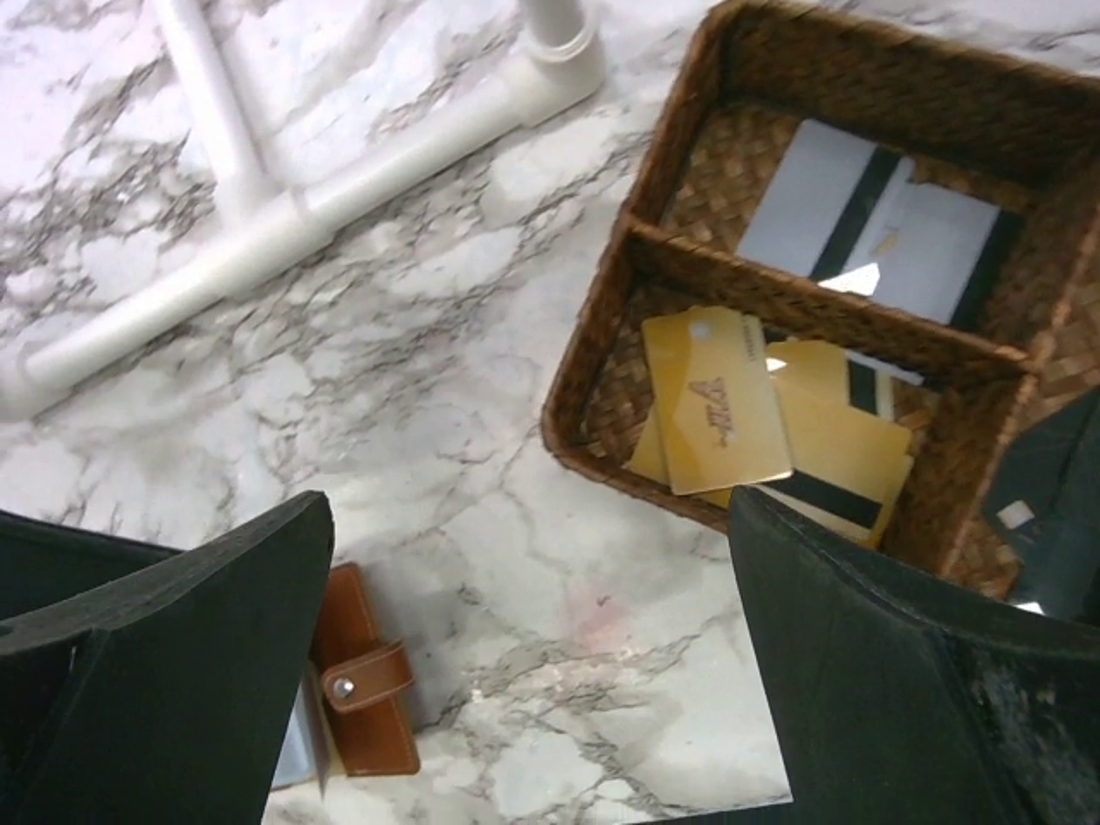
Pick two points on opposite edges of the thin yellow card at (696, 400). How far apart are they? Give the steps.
Actual size ≈ 5.3 cm
Opposite edges: (657, 409), (770, 385)
Size in pixels = √((770 − 657)² + (409 − 385)²) = 116 px
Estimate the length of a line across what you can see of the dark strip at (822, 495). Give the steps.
Actual size ≈ 4.4 cm
Opposite edges: (782, 480), (877, 517)
Size in pixels = √((877 − 782)² + (517 − 480)²) = 102 px
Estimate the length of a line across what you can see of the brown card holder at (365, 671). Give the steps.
Actual size ≈ 10.3 cm
Opposite edges: (338, 567), (388, 775)
Size in pixels = √((388 − 338)² + (775 − 567)²) = 214 px
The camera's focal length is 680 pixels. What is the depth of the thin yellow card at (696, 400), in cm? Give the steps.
Distance = focal length × actual size / size in pixels = 680 × 5.3 / 116 = 31.1 cm
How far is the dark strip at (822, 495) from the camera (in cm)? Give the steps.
Distance = focal length × actual size / size in pixels = 680 × 4.4 / 102 = 29.3 cm
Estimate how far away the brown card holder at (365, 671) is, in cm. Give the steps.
Distance = focal length × actual size / size in pixels = 680 × 10.3 / 214 = 32.7 cm
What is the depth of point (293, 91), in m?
0.381
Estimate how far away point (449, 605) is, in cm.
34.7
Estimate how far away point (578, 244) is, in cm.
34.0
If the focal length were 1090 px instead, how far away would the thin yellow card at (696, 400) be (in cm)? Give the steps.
Distance = focal length × actual size / size in pixels = 1090 × 5.3 / 116 = 49.8 cm
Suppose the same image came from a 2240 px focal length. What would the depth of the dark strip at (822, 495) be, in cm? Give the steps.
Distance = focal length × actual size / size in pixels = 2240 × 4.4 / 102 = 96.6 cm
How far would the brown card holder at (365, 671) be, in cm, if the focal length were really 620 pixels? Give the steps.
Distance = focal length × actual size / size in pixels = 620 × 10.3 / 214 = 29.8 cm
